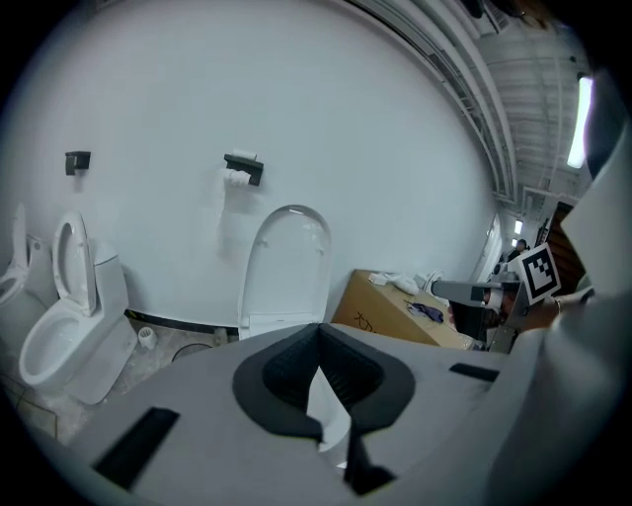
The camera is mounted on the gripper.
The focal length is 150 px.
Prompt: Please estimate how far the point at (216, 182) lies from the point at (183, 273). Use centimetres. Reply in plain English.
Response: Best guess: 52.9cm.

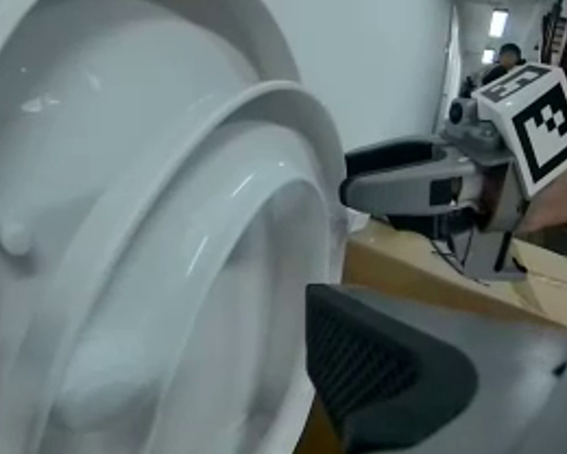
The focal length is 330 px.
Prompt: Please estimate how far the point at (11, 138) lies from the point at (182, 38). Use centimetres. Reply in plain English.
Response: Best guess: 13.4cm.

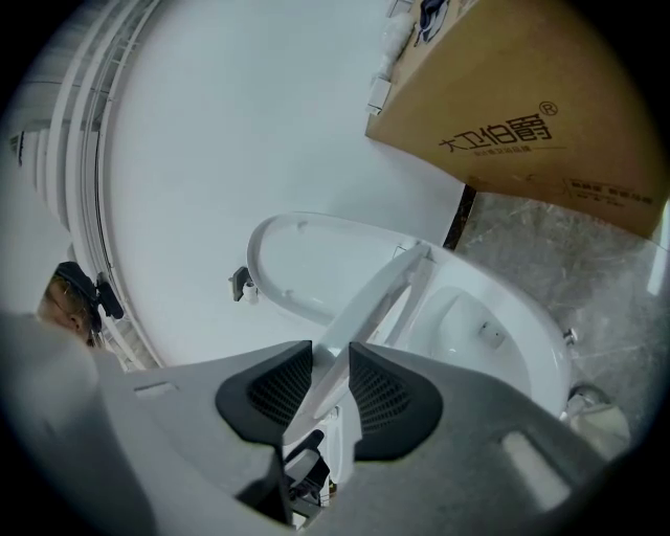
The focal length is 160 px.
Prompt: Please estimate how far the point at (218, 219) lies from the point at (362, 204). Use centimetres. Reply in plain English.
Response: Best guess: 68.7cm.

